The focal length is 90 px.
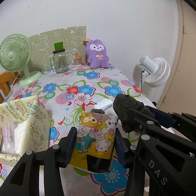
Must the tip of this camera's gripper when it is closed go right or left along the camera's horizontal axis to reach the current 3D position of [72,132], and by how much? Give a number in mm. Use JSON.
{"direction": "left", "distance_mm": 23}

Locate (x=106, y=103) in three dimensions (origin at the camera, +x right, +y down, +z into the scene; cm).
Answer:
(2.6, 1.7, 28.4)

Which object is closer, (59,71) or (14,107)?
(14,107)

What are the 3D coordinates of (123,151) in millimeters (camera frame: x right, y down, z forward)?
(23, 45, 68)

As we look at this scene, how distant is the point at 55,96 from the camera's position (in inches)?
13.43

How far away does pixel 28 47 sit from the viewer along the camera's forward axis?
1.018 ft

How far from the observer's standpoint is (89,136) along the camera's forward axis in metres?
0.097

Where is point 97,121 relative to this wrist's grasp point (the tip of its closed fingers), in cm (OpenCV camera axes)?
(0.5, -1.6, -1.7)

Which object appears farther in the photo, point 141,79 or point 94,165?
point 141,79

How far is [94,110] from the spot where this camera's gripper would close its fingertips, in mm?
83

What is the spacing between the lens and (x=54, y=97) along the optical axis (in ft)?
1.089

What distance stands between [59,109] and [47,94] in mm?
121

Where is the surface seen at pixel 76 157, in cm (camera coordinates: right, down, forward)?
(-2.2, 6.2, 8.1)

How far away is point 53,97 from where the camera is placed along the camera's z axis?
0.337 m

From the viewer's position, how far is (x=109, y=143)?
0.094 m

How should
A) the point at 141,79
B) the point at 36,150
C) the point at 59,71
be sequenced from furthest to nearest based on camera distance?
1. the point at 141,79
2. the point at 59,71
3. the point at 36,150

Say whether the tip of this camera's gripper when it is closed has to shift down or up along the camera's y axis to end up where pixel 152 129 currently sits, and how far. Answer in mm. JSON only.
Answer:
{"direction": "up", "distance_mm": 19}

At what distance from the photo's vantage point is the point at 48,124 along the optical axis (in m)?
0.215

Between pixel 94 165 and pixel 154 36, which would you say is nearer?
pixel 94 165

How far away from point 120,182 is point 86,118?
0.159m

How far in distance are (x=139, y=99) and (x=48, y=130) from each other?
0.323 m

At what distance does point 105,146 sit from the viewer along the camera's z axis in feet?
0.301

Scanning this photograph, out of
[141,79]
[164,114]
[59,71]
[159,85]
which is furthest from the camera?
[141,79]

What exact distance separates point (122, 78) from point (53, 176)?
1.558 feet

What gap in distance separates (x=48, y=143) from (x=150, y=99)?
4.497 feet

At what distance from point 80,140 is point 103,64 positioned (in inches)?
20.77

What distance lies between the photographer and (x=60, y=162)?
0.186ft
